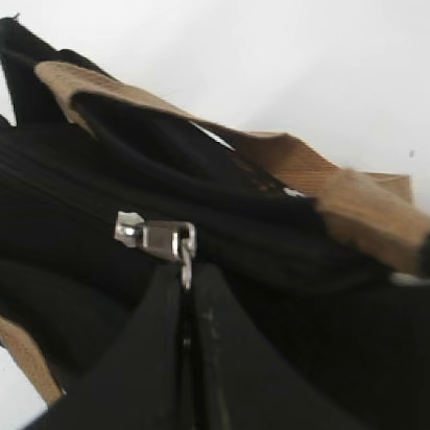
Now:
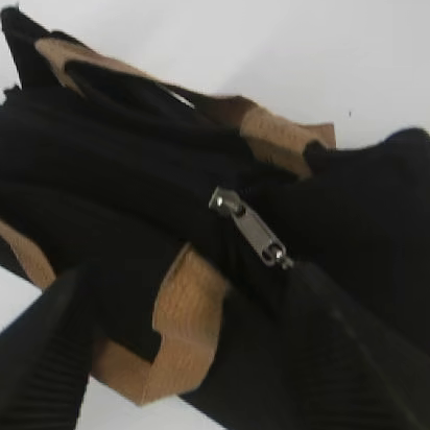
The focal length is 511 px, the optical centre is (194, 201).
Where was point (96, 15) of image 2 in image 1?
[107, 33]
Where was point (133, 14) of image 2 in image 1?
[149, 32]
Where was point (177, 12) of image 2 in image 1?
[201, 31]
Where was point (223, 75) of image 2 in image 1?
[256, 105]
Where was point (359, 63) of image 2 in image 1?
[423, 95]
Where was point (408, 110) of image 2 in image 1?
out of view
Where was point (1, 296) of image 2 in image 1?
out of view
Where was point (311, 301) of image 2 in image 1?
on the gripper
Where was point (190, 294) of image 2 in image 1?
out of view
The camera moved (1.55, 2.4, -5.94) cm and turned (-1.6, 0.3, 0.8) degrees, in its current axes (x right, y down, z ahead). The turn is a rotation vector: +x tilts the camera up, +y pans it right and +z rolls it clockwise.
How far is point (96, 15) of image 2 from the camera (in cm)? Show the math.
Match in image 1: (107, 33)
Lens distortion: small
Without the rotation = (107, 33) rotated by (1.6, -0.3, -0.8) degrees = (101, 18)
Disparity in x = 101 - 96 = 5 px, too small to triangulate
Estimated depth: about 49.0 cm
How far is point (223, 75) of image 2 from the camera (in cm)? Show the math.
Match in image 1: (256, 105)
Lens distortion: small
Without the rotation = (256, 105) rotated by (1.6, -0.3, -0.8) degrees = (252, 89)
Disparity in x = 252 - 223 = 29 px
Pixels from centre = 252 - 194 = 58 px
Depth = (focal length * move right - pixels from centre * move ahead) / disparity = (511 * 1.55 - 58 * (-5.94)) / 29 = (792.05 - (-344.52)) / 29 = 1136.57 / 29 = 39.2 cm
